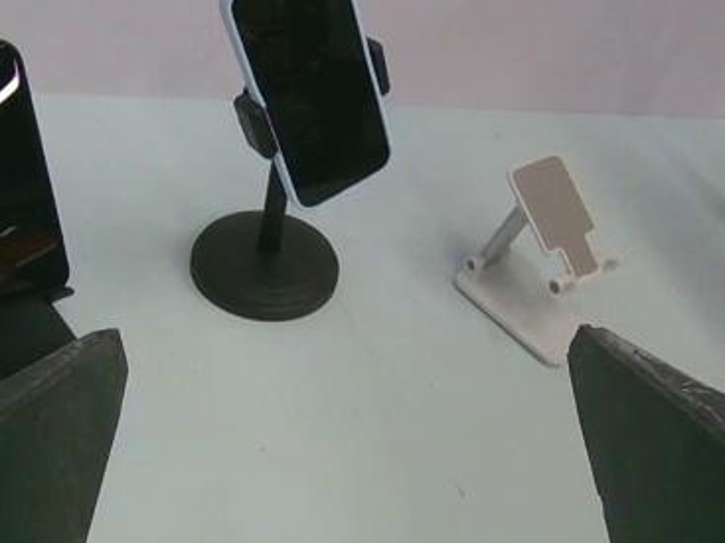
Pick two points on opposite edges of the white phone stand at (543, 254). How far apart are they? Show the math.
True size: about 11.8 cm
Edge pixels: (505, 328), (577, 192)
Apparent size = sqrt((577 - 505)^2 + (328 - 192)^2) = 154 px
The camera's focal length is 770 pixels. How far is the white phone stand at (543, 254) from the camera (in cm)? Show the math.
Distance from the camera = focal length * true size / apparent size = 770 * 11.8 / 154 = 59.0 cm
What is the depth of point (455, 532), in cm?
44.7
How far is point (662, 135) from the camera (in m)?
0.908
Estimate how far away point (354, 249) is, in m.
0.632
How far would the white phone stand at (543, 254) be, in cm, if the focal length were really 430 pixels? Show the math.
Distance from the camera = focal length * true size / apparent size = 430 * 11.8 / 154 = 32.9 cm
